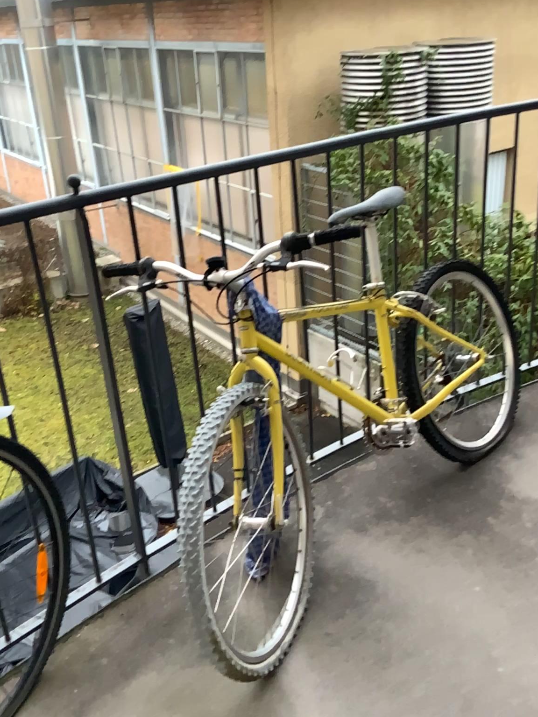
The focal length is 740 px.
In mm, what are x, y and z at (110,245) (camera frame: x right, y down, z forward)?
(-360, -256, 1673)

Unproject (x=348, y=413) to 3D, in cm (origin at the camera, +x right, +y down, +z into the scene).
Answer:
(24, 17, 230)

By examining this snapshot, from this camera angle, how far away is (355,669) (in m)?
1.67

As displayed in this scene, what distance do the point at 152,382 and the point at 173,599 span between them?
557mm

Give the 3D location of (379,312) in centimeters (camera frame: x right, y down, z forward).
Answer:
(31, -13, 209)

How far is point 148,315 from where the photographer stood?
5.68ft

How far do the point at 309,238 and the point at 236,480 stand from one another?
62 cm

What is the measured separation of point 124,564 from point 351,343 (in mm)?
909

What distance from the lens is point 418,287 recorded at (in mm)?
2300

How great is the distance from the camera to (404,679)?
64.6 inches

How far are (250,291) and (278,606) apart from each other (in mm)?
729

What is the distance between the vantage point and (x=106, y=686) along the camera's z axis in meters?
1.65

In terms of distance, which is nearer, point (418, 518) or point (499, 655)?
point (499, 655)

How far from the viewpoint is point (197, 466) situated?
1456mm

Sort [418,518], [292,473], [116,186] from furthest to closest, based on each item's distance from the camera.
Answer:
1. [418,518]
2. [292,473]
3. [116,186]

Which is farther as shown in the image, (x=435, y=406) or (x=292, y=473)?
(x=435, y=406)

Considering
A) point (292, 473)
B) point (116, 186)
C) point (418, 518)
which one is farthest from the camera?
point (418, 518)

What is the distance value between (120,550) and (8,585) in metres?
0.43

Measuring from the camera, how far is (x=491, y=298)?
247 cm

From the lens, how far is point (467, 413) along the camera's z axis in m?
2.49

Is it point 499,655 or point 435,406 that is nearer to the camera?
point 499,655

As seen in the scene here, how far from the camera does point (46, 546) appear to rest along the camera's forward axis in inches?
66.7

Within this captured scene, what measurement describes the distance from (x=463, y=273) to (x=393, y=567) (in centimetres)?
99
